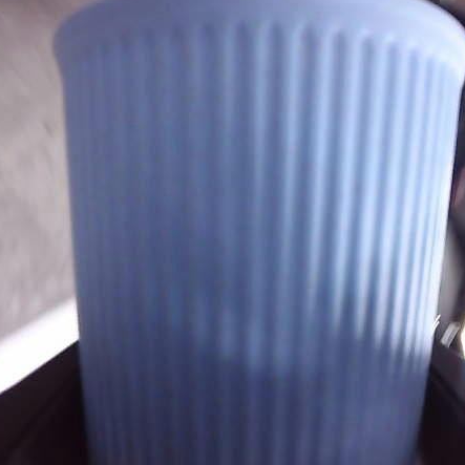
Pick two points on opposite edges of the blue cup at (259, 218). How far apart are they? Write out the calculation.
Physical size ≈ 5.9 cm
Opposite edges: (74, 218), (445, 218)
Apparent size = 445 − 74 = 371 px
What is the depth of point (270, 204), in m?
0.062
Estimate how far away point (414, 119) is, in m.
0.066
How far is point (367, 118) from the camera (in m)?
0.063
